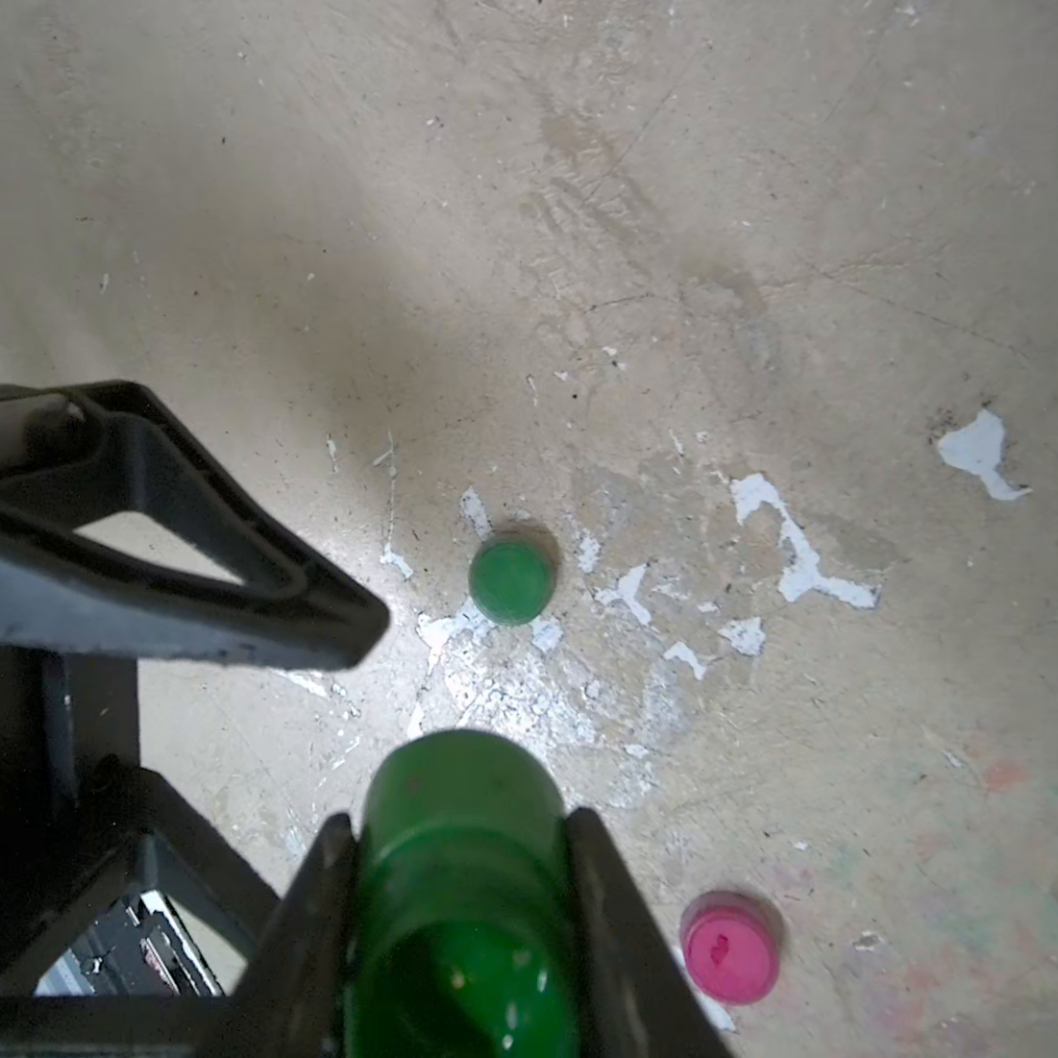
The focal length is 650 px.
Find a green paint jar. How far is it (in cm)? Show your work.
Location: (462, 794)
Edges: (353, 893), (575, 893)
Apparent size = 575 - 353 = 222 px
Actual size ≈ 2.7 cm
Depth = focal length * actual size / apparent size = 650 * 2.7 / 222 = 7.9 cm
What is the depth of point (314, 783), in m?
0.29
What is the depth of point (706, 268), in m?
0.24
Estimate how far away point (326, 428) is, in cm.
28.0
